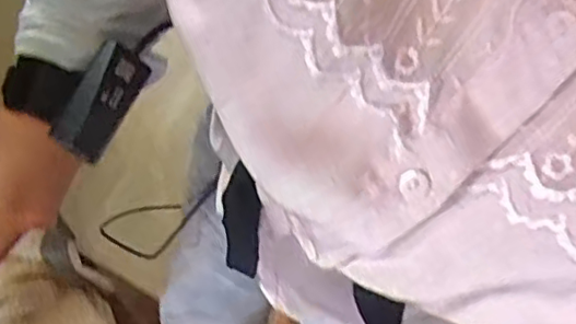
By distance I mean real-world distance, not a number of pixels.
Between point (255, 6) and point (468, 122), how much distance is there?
0.082 m

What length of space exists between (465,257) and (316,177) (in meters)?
0.061

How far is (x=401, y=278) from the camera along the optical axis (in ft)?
0.909

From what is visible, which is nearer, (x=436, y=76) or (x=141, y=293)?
(x=436, y=76)

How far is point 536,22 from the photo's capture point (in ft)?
0.691

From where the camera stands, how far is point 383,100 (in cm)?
24.9

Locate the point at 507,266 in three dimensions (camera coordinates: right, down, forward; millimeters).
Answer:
(75, 37, 245)

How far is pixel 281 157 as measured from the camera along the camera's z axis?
0.262 meters

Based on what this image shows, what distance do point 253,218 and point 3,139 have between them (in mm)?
185

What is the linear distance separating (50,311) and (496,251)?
265 millimetres

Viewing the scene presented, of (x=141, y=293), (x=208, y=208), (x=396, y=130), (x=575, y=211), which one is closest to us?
(x=575, y=211)

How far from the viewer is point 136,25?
417mm

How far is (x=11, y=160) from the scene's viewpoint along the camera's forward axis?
1.312 feet

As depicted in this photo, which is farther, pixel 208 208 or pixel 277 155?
pixel 208 208

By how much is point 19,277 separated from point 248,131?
0.664 ft

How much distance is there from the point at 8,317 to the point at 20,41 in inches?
6.67

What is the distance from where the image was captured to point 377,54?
0.773ft

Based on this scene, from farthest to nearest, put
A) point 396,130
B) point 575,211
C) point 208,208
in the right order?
point 208,208, point 396,130, point 575,211

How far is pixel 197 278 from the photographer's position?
762 millimetres

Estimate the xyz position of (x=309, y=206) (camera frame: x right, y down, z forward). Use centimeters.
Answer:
(0.8, 1.8, 26.7)

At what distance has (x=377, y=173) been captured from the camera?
0.257 m

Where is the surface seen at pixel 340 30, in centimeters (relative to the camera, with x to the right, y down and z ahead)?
(1.6, -4.3, 22.8)
